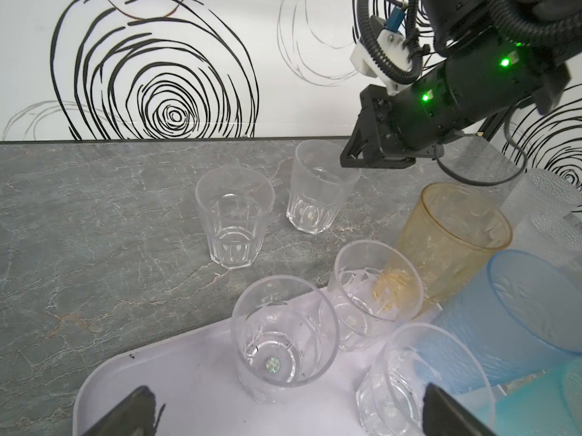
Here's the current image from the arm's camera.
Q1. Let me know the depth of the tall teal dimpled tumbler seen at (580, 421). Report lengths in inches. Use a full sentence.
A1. The range from the camera to the tall teal dimpled tumbler seen at (580, 421) is 7.3 inches.

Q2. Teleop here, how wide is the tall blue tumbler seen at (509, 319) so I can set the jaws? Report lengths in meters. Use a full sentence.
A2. The width across the tall blue tumbler seen at (509, 319) works out to 0.095 meters.

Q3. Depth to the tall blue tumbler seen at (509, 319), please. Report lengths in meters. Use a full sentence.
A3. The z-distance from the camera to the tall blue tumbler seen at (509, 319) is 0.199 meters.

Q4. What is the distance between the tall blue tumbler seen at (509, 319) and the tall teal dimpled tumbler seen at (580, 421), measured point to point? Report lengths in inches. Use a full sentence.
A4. A straight line from the tall blue tumbler seen at (509, 319) to the tall teal dimpled tumbler seen at (580, 421) would be 2.7 inches long.

